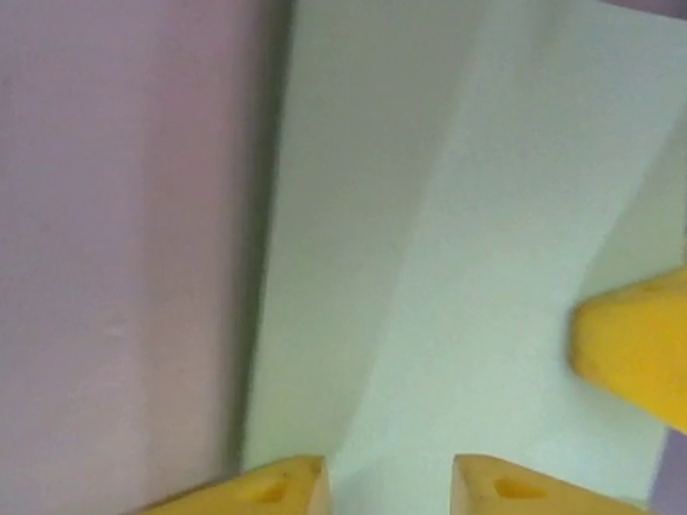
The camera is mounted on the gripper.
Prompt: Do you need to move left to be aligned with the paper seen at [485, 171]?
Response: no

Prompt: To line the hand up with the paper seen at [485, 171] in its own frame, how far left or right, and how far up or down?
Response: 16 mm right, 30 mm up

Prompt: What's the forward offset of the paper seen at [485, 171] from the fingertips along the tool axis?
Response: around 41 mm

